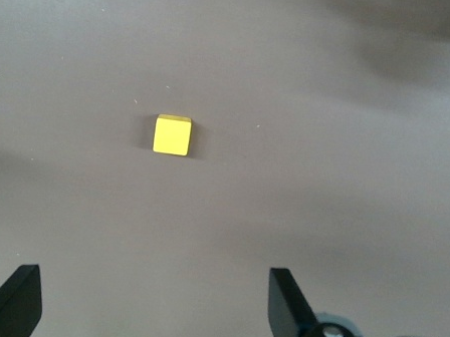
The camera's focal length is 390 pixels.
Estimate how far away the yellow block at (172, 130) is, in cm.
56.4
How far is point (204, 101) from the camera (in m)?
0.596
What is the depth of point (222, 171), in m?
0.616
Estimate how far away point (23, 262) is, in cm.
66.3
